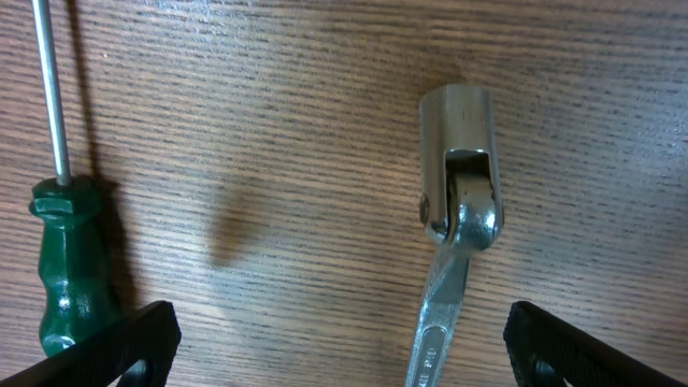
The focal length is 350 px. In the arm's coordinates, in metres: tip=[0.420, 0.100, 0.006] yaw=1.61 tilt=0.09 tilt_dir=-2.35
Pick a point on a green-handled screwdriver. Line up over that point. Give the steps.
Green-handled screwdriver: pixel (82, 310)
Going straight down, the gripper lands at: (346, 278)
Gap right in the image ~ -0.077 m
Gap up in the image ~ -0.004 m
Image right, in the arm's axes = (cos(yaw), sin(yaw)) = (cos(1.61), sin(1.61)) = (-0.039, 0.999)
Image up, in the arm's axes = (-sin(yaw), cos(yaw)) = (-0.999, -0.039)
Move = gap right * image right + gap up * image up = -0.077 * (-0.039, 0.999) + (-0.004) * (-0.999, -0.039) = (0.007, -0.077) m
New position = tip + move = (0.420, 0.100) + (0.007, -0.077) = (0.427, 0.023) m
Distance to move = sqrt(0.007**2 + (-0.077)**2) = 0.077 m
Lined up already (within 0.02 m)? 0.077 >= 0.02, so no
